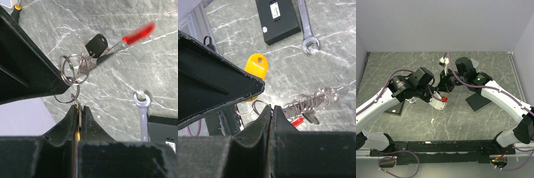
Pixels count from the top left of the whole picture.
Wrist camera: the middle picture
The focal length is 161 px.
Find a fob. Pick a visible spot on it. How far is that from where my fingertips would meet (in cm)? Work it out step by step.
Where the fingertips would meet: at (274, 108), depth ≈ 14.9 cm
Fob: at (256, 66), depth ≈ 15.9 cm
Ahead = object depth − fingertip depth = 15.9 − 14.9 = 1.0 cm
Right of the fingertips ≈ -1.8 cm
Down from the fingertips ≈ -4.0 cm
Straight-line distance = √(ahead² + right² + down²) = √(1.0² + (-1.8)² + (-4.0)²) = 4.5 cm
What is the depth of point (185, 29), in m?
0.61
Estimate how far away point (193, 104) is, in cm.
11.8
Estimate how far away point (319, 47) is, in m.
0.40
